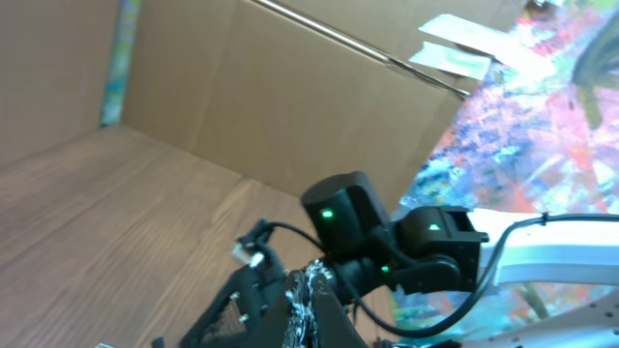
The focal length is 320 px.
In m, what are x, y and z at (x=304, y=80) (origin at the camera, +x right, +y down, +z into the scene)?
(-0.016, -0.231, 0.774)

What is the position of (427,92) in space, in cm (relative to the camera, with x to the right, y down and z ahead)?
(28.8, -20.1, 76.8)

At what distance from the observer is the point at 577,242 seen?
10.82 inches

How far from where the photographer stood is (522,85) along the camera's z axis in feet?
2.489

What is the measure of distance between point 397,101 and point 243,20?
416 millimetres

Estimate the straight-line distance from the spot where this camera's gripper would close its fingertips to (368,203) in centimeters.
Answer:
20.4

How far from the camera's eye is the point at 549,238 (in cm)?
27.8

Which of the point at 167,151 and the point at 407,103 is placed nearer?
the point at 407,103

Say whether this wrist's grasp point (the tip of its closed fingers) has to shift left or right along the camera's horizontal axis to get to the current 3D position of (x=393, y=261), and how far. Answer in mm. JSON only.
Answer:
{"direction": "right", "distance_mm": 78}

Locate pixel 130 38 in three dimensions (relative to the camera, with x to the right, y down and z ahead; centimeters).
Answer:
(-43.9, -33.2, 75.9)

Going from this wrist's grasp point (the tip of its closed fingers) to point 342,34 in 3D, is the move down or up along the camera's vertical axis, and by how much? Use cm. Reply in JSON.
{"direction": "up", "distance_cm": 36.0}

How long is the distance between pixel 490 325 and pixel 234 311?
3.753ft

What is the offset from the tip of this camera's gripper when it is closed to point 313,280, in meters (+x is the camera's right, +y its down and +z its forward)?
(0.002, -0.006, -0.013)

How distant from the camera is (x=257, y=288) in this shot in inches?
10.68

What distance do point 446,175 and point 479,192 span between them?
11.3 centimetres

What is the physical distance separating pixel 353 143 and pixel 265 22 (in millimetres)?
363

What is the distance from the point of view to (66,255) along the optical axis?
47.2 cm

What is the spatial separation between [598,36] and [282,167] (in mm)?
802

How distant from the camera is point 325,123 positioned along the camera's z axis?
81.3cm

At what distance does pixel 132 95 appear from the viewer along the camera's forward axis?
82.3cm

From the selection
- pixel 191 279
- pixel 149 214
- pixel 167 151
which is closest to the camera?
pixel 191 279

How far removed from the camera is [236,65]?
0.769 meters

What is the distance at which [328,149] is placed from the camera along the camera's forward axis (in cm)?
84.2

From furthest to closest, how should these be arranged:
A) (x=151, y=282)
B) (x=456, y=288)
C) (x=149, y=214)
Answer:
(x=149, y=214) → (x=151, y=282) → (x=456, y=288)

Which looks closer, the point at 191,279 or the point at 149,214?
the point at 191,279

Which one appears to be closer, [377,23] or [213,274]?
[213,274]

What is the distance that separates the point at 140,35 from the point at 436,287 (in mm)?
837
